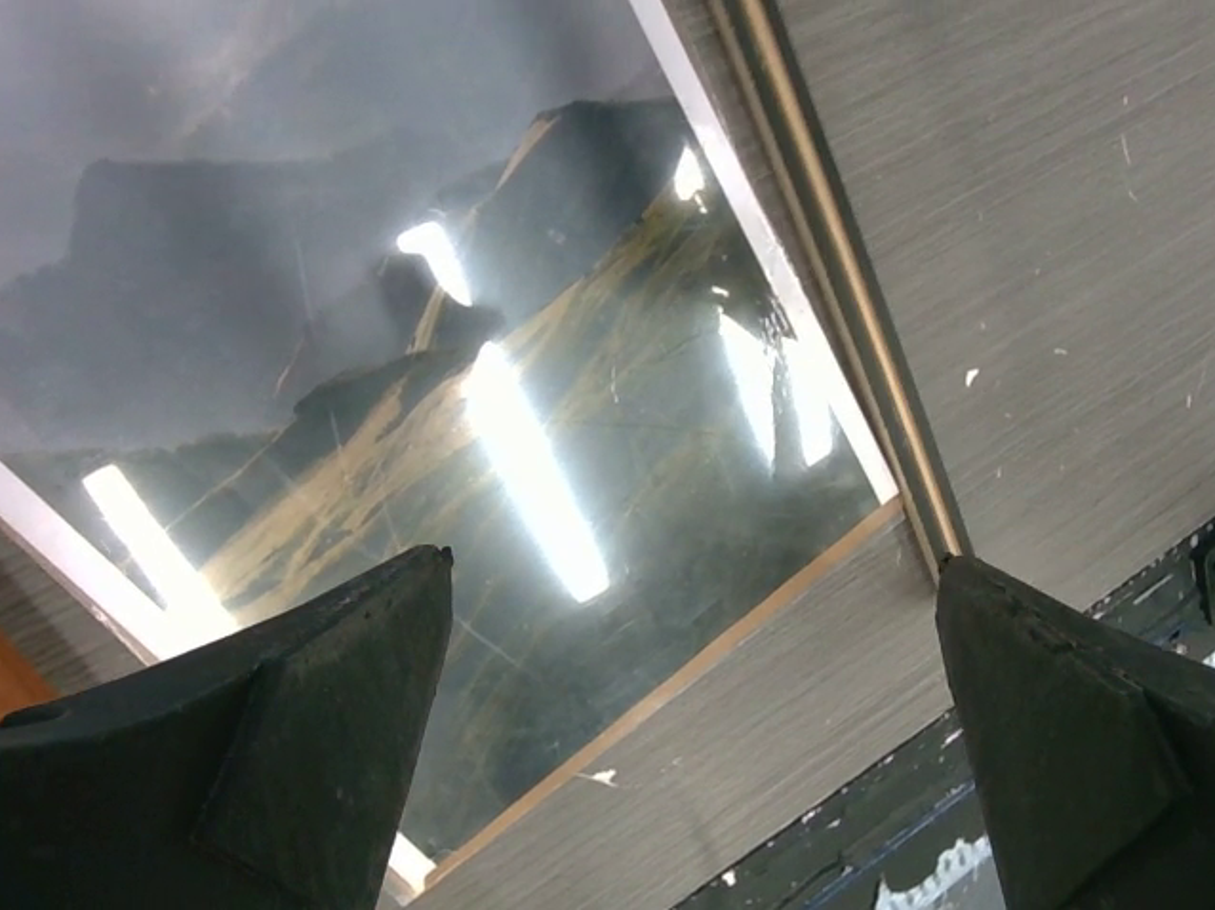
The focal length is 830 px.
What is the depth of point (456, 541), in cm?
34.1
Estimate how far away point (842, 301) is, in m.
0.393
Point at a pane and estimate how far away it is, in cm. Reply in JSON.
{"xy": [343, 311], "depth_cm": 30.3}
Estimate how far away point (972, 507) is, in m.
0.465
